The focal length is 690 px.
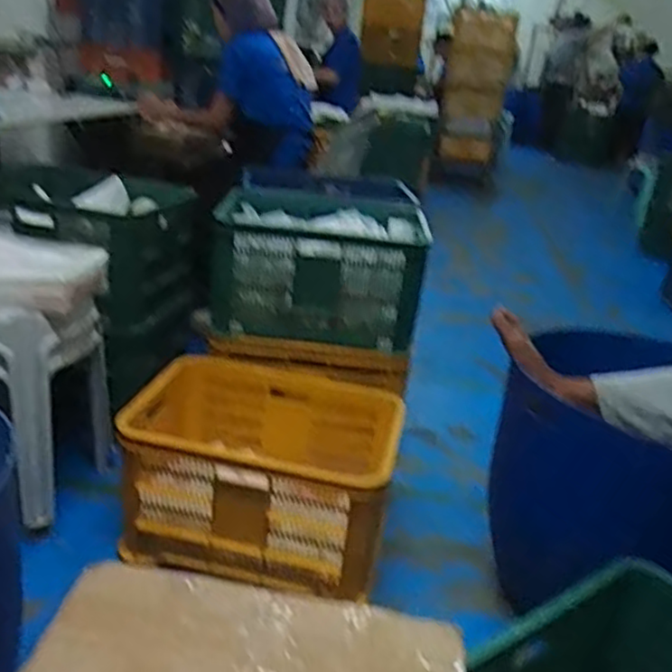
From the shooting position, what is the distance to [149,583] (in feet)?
2.583

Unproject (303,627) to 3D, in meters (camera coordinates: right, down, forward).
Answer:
(-0.037, 0.327, 0.774)

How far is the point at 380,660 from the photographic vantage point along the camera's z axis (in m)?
0.744

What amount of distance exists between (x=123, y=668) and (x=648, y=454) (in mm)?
905

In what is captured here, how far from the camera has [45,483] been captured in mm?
1362

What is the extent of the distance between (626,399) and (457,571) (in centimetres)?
48.5

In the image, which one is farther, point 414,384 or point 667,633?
point 414,384

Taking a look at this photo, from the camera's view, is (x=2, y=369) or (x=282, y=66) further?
(x=282, y=66)

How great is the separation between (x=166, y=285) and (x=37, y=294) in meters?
0.449

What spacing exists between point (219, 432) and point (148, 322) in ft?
1.126

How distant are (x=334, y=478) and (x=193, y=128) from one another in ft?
4.700

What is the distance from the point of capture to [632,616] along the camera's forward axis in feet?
3.750

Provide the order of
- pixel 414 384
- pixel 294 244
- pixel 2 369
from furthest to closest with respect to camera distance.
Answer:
pixel 414 384 → pixel 294 244 → pixel 2 369

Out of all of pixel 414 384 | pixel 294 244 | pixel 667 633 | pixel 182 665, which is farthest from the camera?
pixel 414 384

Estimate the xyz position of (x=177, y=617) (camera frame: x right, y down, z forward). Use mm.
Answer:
(-175, 310, 760)

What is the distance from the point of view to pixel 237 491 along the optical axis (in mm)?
1242

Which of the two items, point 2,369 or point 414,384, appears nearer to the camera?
point 2,369

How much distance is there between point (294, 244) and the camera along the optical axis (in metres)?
1.534

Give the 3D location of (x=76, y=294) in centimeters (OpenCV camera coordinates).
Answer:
(-47.4, -7.5, 125.9)

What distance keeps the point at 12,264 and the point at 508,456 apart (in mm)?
974

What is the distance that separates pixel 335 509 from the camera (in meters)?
1.221

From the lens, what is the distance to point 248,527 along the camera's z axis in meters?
1.266

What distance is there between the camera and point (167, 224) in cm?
158.6
